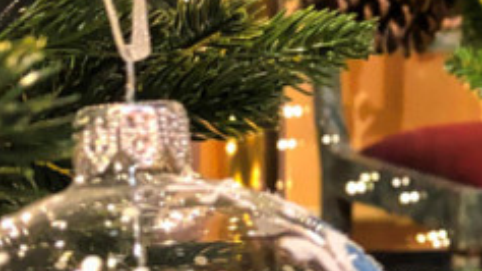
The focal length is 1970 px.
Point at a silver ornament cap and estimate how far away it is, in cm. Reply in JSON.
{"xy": [131, 139], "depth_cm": 27.0}
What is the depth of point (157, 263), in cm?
26.2
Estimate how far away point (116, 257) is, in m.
0.262
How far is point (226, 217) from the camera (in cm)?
26.5
